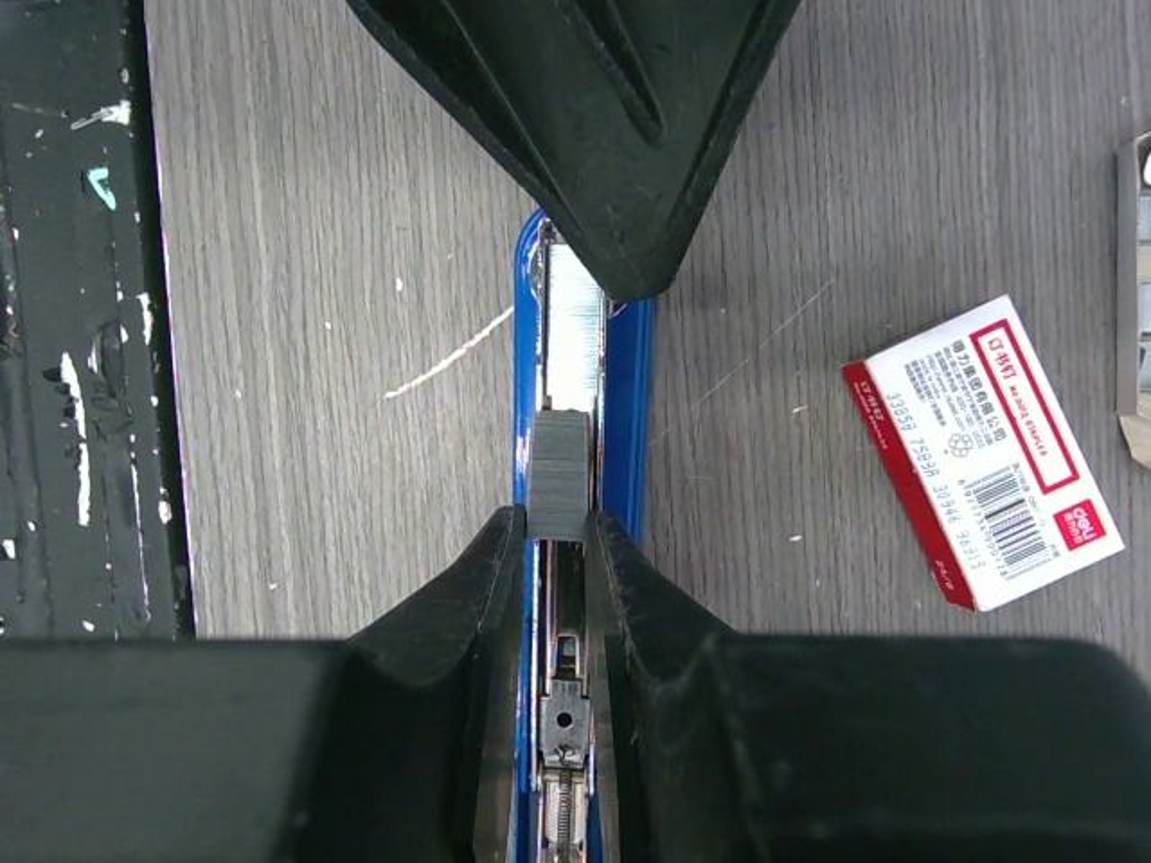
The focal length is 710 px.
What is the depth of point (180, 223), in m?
0.198
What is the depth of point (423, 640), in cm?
7.9
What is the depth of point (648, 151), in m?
0.110
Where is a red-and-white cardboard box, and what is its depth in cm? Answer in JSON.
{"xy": [997, 489], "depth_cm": 16.8}
